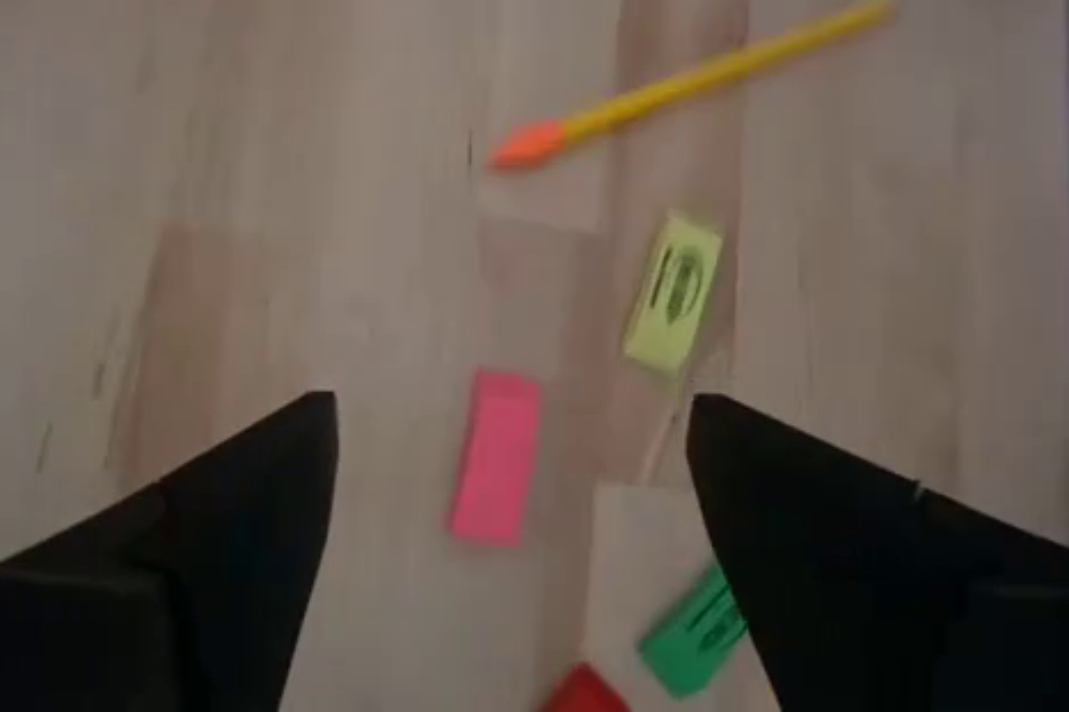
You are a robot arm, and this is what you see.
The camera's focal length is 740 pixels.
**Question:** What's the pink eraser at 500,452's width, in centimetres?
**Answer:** 2.3 centimetres.

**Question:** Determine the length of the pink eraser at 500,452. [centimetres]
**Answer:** 5.2 centimetres.

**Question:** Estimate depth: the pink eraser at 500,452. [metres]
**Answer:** 0.226 metres.

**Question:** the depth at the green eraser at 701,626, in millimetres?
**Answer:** 228 millimetres.

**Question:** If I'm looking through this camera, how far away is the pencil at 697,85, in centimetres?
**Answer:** 25.6 centimetres.

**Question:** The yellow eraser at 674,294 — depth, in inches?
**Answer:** 9.6 inches.

